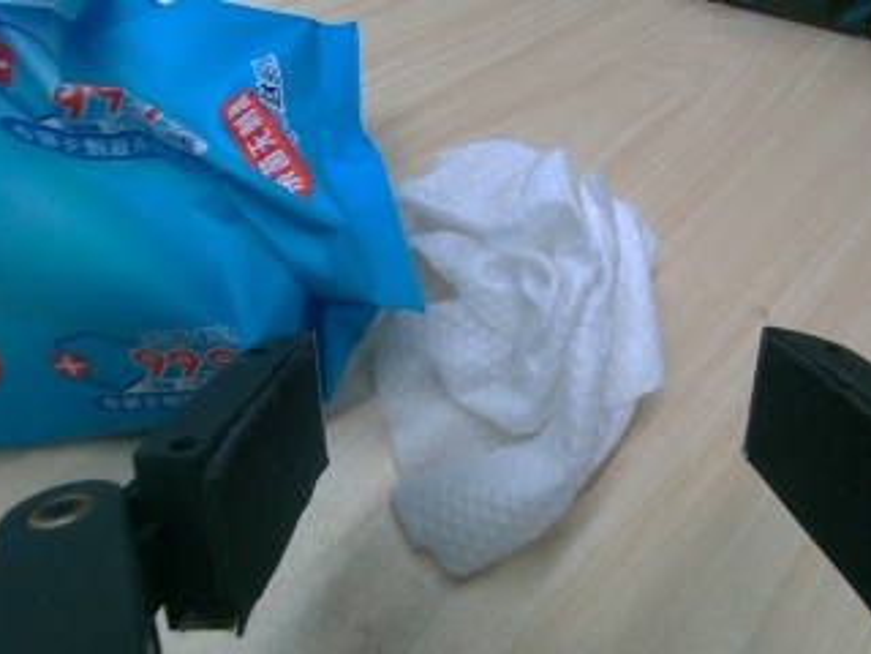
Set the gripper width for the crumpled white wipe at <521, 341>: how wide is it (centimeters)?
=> I'd put it at 7.5 cm.
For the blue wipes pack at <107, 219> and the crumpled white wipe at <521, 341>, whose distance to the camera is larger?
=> The crumpled white wipe is the more distant one.
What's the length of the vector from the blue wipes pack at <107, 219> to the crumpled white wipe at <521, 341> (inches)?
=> Just about 3.6 in.
